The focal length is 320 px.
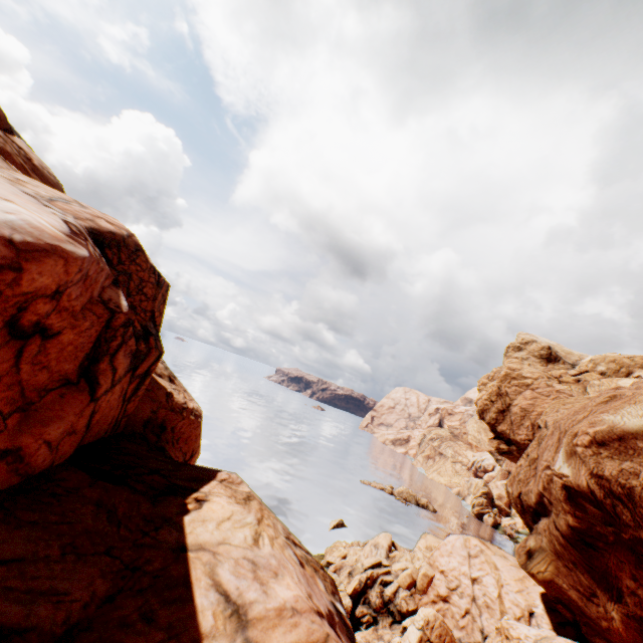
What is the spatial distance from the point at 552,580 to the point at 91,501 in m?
26.5

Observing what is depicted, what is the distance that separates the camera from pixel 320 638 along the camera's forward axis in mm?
7156

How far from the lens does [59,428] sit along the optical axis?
8406mm

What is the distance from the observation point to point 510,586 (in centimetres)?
2533

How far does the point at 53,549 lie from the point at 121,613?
1834 mm

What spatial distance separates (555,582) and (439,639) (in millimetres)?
9850

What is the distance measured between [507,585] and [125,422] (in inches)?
1207

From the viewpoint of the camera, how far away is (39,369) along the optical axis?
795 centimetres

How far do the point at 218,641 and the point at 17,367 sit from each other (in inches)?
285

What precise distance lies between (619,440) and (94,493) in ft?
75.9

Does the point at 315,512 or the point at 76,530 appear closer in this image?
the point at 76,530

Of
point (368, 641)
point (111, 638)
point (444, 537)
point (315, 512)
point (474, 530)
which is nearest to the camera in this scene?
point (111, 638)

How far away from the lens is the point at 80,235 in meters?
9.16

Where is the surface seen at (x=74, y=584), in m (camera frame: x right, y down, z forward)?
(-4.57, 4.86, 5.95)

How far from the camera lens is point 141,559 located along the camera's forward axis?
7.20m

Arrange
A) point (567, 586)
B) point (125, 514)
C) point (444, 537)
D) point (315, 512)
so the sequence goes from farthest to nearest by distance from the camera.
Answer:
1. point (444, 537)
2. point (315, 512)
3. point (567, 586)
4. point (125, 514)

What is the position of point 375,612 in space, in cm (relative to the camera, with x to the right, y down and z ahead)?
(483, 2614, 2889)

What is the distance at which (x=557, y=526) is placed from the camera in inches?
768

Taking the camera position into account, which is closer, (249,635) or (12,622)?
(12,622)

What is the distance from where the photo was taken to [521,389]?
180 ft

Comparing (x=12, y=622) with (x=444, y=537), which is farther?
(x=444, y=537)

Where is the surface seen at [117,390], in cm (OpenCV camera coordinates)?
(-717, 241, 1128)

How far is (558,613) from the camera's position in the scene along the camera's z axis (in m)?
23.0
